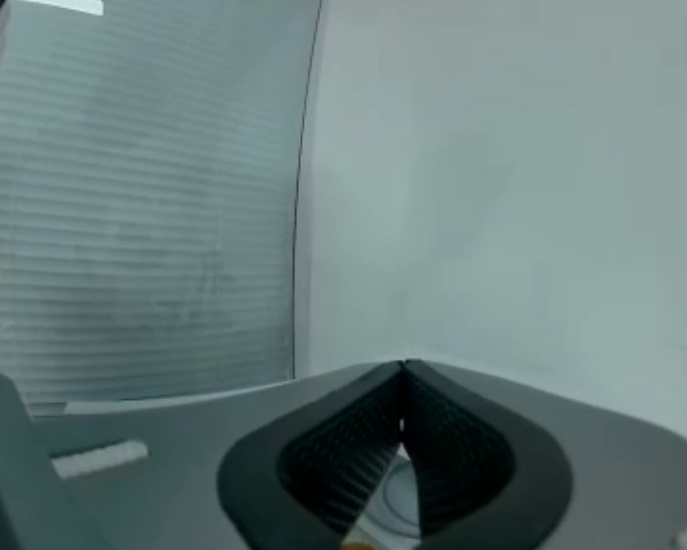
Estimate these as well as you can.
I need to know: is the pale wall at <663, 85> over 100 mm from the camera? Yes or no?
yes

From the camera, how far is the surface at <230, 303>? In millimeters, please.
622 mm or so.

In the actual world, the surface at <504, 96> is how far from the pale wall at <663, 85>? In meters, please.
About 0.318 m apart.

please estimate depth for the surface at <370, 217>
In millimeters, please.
About 682 mm from the camera.

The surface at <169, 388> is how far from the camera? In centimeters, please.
Approximately 57.1 cm.

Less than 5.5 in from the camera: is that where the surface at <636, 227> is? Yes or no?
no

